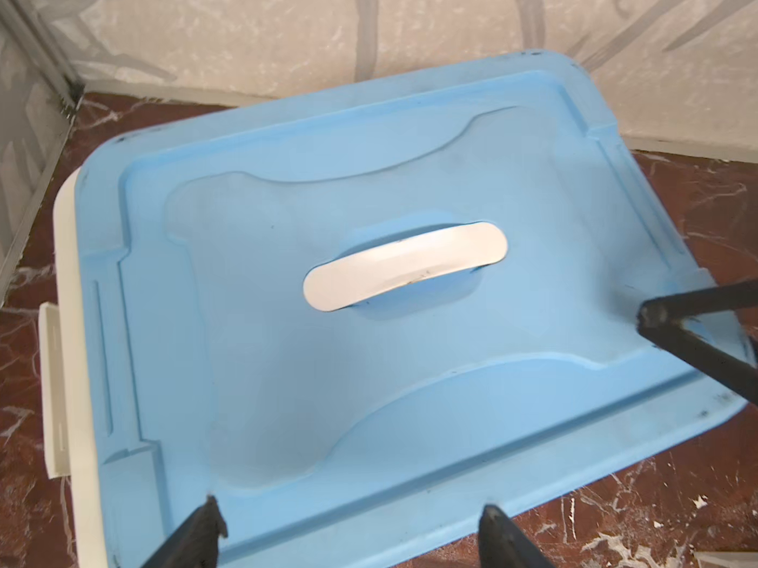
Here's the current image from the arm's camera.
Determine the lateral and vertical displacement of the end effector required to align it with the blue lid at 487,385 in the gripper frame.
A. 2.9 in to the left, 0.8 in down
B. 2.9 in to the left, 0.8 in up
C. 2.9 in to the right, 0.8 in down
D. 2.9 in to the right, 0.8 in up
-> C
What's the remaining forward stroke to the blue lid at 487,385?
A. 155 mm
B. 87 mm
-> B
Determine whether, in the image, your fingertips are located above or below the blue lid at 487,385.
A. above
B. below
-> B
